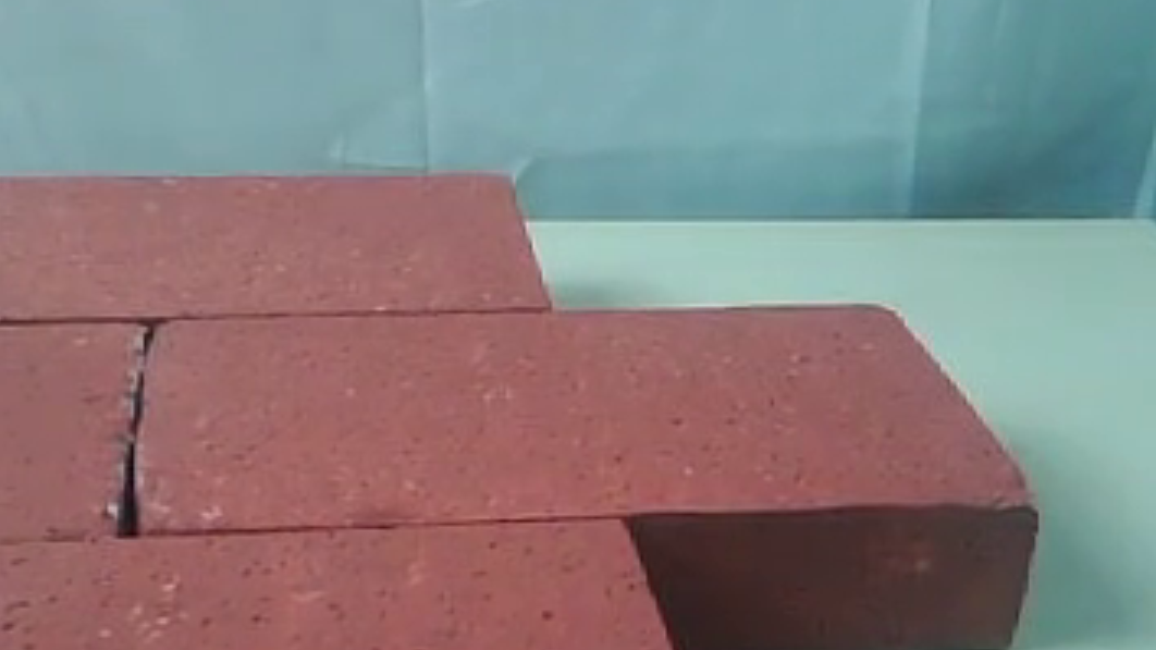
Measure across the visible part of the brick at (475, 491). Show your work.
Physical size ≈ 22.9 cm
Edge pixels: (141, 499), (1019, 478)
Size in pixels = sqrt((1019 - 141)^2 + (499 - 478)^2) = 878 px
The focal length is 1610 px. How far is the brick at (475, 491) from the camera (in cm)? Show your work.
Distance = focal length * physical size / size in pixels = 1610 * 22.9 / 878 = 42.0 cm
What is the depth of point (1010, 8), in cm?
68.4
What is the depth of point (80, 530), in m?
0.391
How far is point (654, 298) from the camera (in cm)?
62.6
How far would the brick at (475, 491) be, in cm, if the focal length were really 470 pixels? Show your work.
Distance = focal length * physical size / size in pixels = 470 * 22.9 / 878 = 12.3 cm
